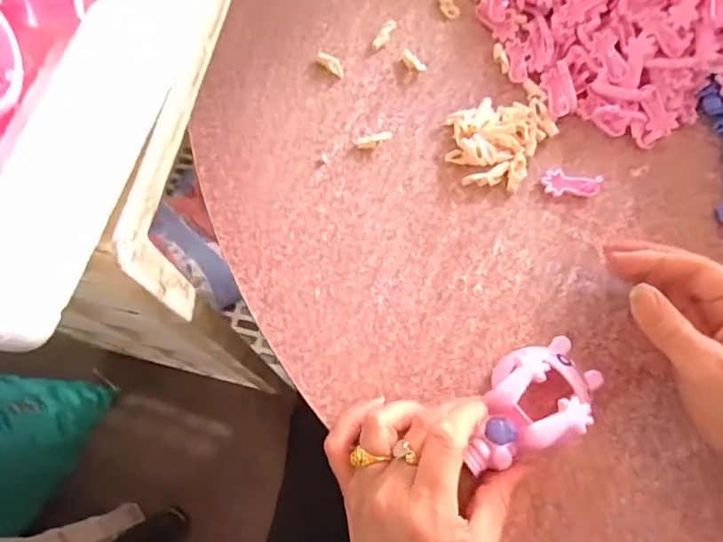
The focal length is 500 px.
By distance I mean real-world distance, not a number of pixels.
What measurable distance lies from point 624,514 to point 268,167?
0.323 m

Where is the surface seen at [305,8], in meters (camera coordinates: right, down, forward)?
(-0.046, -0.214, 0.411)

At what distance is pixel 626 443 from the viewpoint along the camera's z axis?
1.043 feet

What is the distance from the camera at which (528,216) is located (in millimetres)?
365

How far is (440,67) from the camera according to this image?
0.402m

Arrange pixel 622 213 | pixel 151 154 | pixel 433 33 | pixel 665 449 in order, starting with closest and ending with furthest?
1. pixel 151 154
2. pixel 665 449
3. pixel 622 213
4. pixel 433 33

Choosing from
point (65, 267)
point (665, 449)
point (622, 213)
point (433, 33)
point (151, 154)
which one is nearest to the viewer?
point (65, 267)

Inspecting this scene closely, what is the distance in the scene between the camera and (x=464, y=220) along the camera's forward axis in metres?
0.360

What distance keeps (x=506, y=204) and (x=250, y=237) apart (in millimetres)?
185

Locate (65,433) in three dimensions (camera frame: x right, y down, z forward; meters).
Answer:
(-0.532, 0.291, 0.902)

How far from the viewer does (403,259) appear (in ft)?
1.143

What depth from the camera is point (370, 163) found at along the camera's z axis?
1.213 ft

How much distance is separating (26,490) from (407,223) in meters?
0.820

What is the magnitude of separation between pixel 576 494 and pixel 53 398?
94.2 centimetres

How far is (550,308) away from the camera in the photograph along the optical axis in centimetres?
34.2

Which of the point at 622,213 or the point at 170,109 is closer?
the point at 170,109

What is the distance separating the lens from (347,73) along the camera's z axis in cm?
39.3

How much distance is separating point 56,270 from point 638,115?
39.6 centimetres

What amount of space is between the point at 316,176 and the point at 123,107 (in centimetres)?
14.8

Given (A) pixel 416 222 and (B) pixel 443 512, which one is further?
(A) pixel 416 222

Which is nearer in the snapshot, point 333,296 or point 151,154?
point 151,154

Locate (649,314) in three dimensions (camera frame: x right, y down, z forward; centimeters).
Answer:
(16.3, 2.5, 28.4)

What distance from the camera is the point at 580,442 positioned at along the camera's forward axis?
1.038 ft
